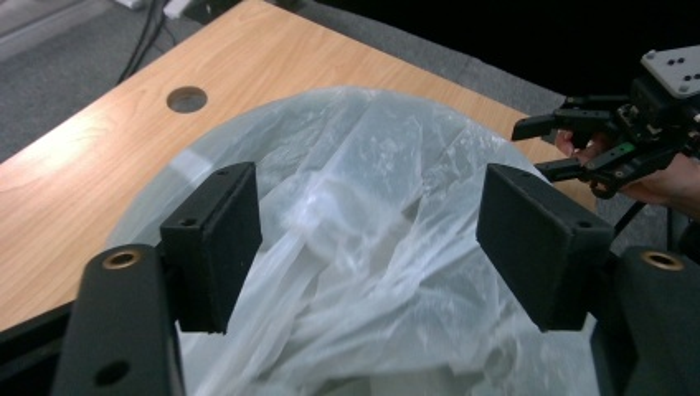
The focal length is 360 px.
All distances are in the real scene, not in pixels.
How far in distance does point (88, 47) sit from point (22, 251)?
55.78 inches

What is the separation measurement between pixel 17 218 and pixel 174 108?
0.641 ft

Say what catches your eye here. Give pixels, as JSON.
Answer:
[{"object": "crumpled bag", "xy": [364, 240]}]

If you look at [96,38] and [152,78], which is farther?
[96,38]

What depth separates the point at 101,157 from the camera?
1.283 feet

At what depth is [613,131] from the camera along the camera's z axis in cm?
33.7

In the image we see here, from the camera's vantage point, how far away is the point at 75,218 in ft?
1.147

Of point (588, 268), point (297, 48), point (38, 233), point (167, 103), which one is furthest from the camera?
point (297, 48)

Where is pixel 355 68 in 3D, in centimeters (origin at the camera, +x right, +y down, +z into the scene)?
(0.9, -19.1, 52.8)

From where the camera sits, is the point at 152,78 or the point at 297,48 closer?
the point at 152,78

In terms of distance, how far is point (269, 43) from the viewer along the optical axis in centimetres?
53.4

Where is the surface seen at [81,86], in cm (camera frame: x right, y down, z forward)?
(-95.6, -39.8, 126.5)

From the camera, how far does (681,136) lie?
309 mm

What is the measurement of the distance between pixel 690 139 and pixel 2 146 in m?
1.581

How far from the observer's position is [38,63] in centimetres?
129.6

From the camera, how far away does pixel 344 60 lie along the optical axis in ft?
1.756

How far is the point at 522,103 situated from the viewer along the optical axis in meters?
1.464

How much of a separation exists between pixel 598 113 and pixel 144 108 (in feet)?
1.660
